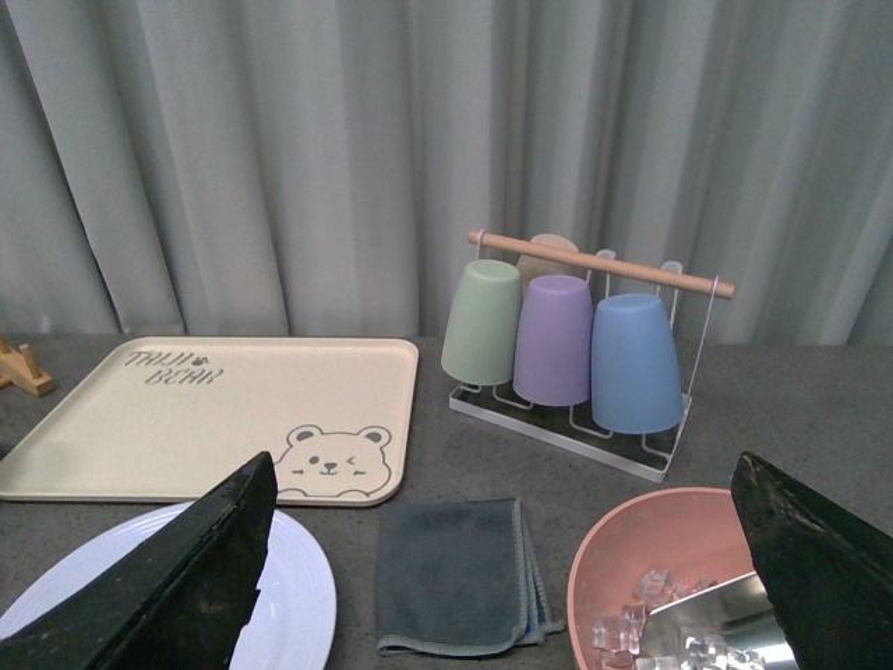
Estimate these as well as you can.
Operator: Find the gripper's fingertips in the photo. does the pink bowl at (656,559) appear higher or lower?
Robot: Lower
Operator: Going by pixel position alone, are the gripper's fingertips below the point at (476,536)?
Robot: No
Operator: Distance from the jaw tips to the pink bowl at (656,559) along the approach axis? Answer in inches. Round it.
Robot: Approximately 7 inches
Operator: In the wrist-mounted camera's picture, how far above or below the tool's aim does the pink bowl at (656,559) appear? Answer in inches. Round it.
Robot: 10 inches down
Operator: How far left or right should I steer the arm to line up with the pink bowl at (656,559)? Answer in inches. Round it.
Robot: 5 inches right
